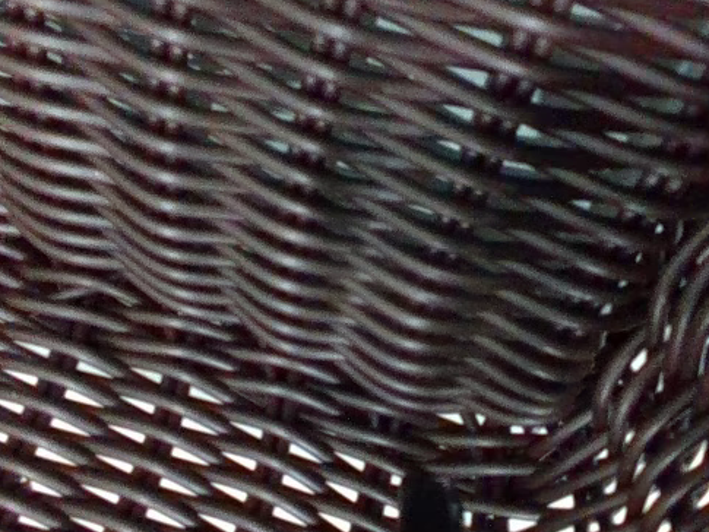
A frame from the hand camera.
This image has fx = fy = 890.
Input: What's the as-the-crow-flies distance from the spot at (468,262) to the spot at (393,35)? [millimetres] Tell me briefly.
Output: Between the spot at (468,262) and the spot at (393,35), the distance is 45 millimetres.
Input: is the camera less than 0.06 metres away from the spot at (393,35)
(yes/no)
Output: no
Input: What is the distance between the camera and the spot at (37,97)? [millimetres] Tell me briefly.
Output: The depth of the spot at (37,97) is 172 millimetres.
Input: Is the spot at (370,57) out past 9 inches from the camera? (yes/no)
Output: no
